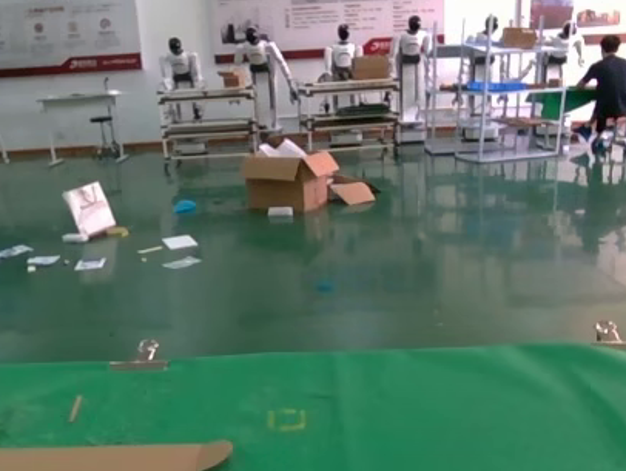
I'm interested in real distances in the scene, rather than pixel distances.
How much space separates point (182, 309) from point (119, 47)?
4.46 metres

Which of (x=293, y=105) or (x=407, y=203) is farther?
(x=293, y=105)

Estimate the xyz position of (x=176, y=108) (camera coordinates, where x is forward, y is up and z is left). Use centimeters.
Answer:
(642.0, 134.0, 145.0)

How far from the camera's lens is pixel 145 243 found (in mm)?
4010

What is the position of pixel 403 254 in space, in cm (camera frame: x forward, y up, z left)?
(371.1, -11.5, -54.8)

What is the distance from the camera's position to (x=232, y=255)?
378.4 cm

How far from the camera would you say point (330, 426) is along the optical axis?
23.88 inches

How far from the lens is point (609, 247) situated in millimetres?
3751

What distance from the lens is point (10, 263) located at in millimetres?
3691

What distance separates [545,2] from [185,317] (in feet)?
17.80

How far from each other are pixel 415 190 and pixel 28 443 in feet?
15.60

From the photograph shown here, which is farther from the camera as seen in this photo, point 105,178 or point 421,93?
point 421,93

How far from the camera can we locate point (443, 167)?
5956 millimetres

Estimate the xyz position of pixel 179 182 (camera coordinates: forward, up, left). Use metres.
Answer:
(5.600, 0.484, 1.239)

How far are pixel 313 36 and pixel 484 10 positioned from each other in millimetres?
1867

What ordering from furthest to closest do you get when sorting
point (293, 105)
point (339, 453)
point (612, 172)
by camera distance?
1. point (293, 105)
2. point (612, 172)
3. point (339, 453)

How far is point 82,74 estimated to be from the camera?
6536mm

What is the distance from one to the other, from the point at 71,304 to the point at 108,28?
430.7 cm

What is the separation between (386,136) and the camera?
680.1 centimetres

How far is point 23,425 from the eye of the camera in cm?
62.6

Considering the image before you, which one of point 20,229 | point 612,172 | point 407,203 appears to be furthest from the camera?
point 612,172

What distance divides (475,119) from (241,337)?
15.380 feet
